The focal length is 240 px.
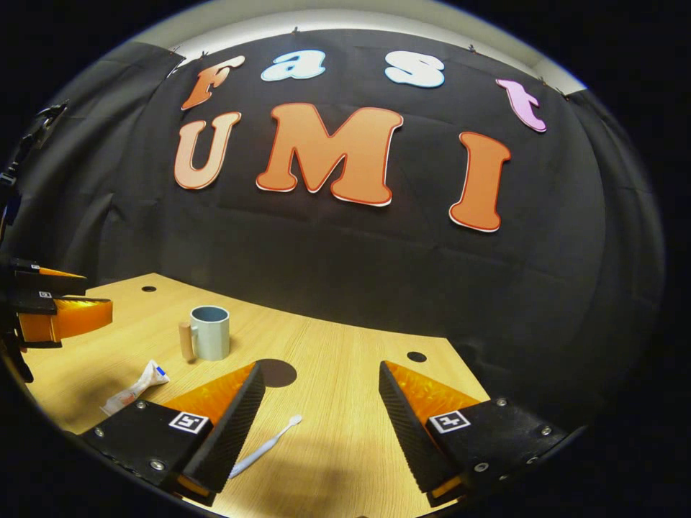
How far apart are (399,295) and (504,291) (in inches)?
13.09

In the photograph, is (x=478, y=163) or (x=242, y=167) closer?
(x=478, y=163)

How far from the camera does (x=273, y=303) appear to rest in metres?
0.669

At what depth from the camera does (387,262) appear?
23.24 inches

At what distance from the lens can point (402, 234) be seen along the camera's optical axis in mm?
555

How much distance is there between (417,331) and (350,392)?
0.321 m

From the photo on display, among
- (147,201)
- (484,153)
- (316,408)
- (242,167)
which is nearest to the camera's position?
(316,408)

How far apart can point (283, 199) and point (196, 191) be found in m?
0.312

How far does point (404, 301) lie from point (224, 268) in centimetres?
55.2

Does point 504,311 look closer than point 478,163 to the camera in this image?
No

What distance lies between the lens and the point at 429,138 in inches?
18.57

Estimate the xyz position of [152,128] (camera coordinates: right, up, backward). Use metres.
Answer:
(-0.700, 0.581, -0.489)

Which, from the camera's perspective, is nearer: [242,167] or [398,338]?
[242,167]

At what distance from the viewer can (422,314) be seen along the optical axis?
0.615m

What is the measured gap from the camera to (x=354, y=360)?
1.635 feet

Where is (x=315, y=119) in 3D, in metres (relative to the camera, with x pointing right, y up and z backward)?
(-0.065, 0.409, -0.492)

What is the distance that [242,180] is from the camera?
56.2 centimetres

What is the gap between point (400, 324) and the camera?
0.635 metres

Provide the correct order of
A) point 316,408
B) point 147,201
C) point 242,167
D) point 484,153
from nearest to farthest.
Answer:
point 316,408 < point 484,153 < point 242,167 < point 147,201

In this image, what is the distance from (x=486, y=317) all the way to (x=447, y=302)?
0.508 feet

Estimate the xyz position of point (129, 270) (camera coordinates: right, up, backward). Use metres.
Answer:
(-0.780, -0.042, -0.562)

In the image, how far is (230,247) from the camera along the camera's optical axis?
2.072ft

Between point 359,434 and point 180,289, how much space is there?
72.3 centimetres
